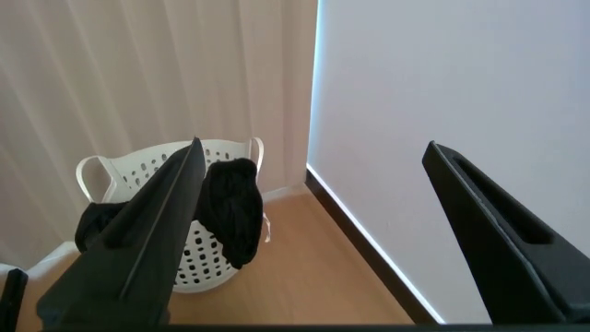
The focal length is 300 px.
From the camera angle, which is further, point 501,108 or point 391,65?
point 391,65

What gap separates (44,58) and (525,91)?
0.95m

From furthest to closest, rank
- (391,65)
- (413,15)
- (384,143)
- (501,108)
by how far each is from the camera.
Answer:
(384,143), (391,65), (413,15), (501,108)

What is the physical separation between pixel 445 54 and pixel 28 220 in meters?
1.17

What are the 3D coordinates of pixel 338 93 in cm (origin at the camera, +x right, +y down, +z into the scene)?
(13.2, -21.6, 89.1)

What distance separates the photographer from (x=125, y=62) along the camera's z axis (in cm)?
73.9

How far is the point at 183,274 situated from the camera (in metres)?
0.78

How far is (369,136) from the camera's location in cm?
81.3

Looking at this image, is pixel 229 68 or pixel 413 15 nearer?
pixel 413 15

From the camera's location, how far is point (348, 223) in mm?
1035

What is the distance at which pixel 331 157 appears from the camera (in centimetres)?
103.3

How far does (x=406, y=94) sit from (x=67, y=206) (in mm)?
976

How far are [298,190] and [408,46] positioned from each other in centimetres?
74.6

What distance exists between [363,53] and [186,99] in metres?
0.51

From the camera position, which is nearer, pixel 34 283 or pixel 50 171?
pixel 50 171

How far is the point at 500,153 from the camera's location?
0.51m

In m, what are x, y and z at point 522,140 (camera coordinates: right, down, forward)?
(0.359, -0.040, 0.468)

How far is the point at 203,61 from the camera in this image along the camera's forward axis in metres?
0.82

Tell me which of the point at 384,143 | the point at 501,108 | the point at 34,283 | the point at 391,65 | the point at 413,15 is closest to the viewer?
the point at 501,108

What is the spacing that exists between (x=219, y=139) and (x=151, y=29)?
14.17 inches

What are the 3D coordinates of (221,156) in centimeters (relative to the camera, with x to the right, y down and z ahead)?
(-23.6, -3.3, 97.8)

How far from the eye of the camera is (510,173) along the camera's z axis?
498mm

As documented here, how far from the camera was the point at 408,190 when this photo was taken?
727mm
